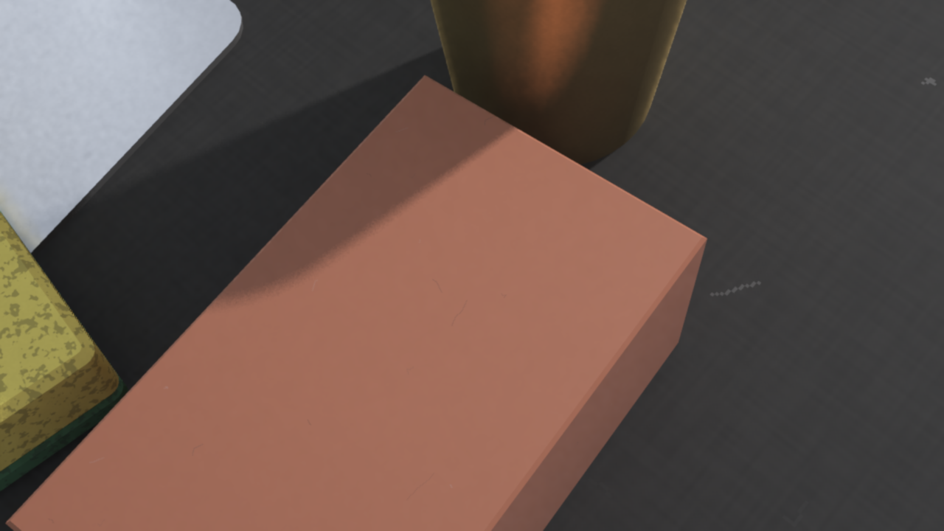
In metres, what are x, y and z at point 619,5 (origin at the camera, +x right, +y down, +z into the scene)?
(0.029, -0.050, 0.223)

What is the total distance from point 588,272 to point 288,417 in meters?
0.060

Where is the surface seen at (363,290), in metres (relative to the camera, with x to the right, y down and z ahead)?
(-0.020, 0.005, 0.212)

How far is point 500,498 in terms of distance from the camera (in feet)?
0.630

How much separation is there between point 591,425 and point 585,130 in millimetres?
78

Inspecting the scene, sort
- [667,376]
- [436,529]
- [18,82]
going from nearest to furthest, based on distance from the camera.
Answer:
[436,529], [667,376], [18,82]

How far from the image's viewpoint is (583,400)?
20.0cm

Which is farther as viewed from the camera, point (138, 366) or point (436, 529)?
point (138, 366)

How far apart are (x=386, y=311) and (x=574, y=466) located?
0.165ft

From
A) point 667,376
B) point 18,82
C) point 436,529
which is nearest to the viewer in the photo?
point 436,529

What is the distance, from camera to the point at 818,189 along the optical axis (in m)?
0.275

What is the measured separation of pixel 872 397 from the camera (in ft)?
0.816

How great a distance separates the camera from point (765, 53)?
0.967 feet

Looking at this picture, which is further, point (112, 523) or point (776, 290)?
point (776, 290)

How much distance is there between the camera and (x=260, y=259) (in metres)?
0.216

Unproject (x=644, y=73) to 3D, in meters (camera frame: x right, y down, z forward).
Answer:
(0.038, -0.043, 0.255)

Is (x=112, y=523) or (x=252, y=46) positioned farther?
(x=252, y=46)

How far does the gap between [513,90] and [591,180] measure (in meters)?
0.039

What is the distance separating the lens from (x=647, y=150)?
28.2cm

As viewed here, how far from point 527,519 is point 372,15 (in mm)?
151

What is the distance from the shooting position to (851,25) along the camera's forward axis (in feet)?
0.978

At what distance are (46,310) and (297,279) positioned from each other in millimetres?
59

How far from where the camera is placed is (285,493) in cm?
19.4
